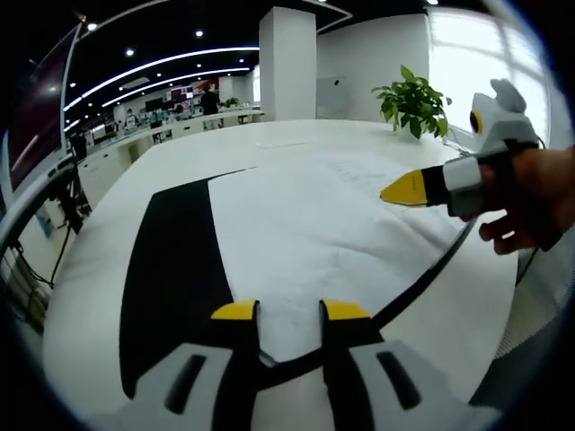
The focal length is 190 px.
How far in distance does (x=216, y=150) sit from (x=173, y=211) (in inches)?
12.37

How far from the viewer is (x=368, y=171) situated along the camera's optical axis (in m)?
0.305

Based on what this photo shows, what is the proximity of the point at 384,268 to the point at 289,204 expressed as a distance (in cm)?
13.0

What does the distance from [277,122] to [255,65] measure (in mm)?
6471

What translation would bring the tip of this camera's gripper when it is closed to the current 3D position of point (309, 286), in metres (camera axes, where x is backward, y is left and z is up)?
(-0.016, -0.011, 0.006)

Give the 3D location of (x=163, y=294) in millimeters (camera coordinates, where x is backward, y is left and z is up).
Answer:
(-122, 106, -66)

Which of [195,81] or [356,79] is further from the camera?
[195,81]

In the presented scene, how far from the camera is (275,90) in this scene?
2.301 meters

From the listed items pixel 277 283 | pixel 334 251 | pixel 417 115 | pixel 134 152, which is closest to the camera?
pixel 277 283

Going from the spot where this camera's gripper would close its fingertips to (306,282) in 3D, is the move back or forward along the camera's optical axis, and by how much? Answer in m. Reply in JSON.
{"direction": "forward", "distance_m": 0.019}

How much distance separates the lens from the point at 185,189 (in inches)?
11.01

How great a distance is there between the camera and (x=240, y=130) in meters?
0.756

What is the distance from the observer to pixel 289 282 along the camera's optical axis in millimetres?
136

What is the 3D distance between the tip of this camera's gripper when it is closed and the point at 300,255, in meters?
0.049

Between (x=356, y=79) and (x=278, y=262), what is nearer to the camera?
(x=278, y=262)

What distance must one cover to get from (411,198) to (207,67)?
7317 millimetres

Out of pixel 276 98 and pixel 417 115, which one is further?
pixel 276 98

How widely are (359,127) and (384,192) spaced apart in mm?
890

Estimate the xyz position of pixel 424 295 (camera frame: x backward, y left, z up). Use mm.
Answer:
(-117, -112, -67)

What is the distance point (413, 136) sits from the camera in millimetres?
690

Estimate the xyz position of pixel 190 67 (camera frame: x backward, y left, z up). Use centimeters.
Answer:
(-412.1, 326.9, 483.9)

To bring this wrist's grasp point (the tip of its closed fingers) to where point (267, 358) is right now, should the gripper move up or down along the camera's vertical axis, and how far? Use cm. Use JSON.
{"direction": "down", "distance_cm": 2.7}

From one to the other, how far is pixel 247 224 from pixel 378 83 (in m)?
3.161

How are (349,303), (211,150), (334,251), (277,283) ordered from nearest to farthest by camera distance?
(349,303), (277,283), (334,251), (211,150)

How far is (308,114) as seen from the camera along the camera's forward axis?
277.7 cm

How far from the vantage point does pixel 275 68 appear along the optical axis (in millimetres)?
2110

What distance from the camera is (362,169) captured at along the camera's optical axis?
0.312 meters
